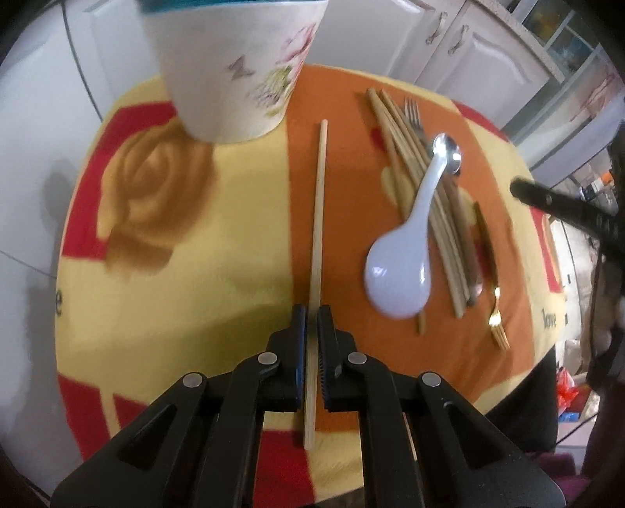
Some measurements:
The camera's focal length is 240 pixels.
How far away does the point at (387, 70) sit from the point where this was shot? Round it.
0.45m
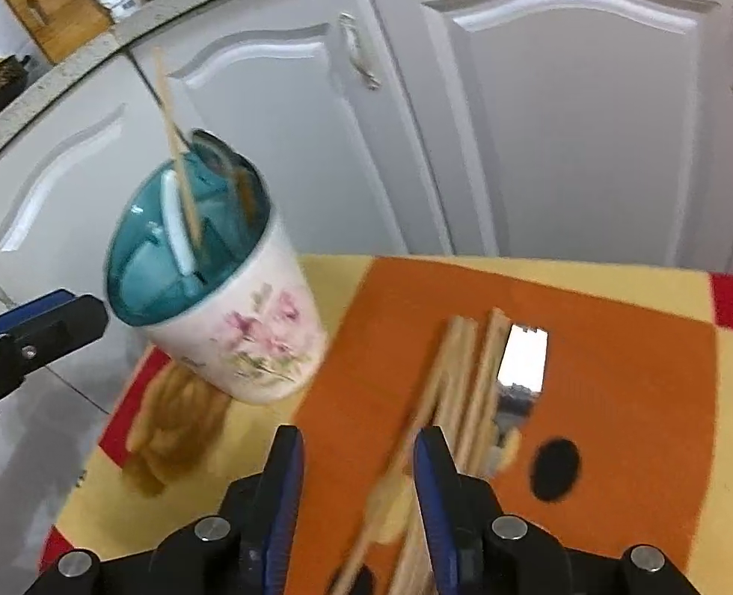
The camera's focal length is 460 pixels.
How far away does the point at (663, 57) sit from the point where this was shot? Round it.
0.36m
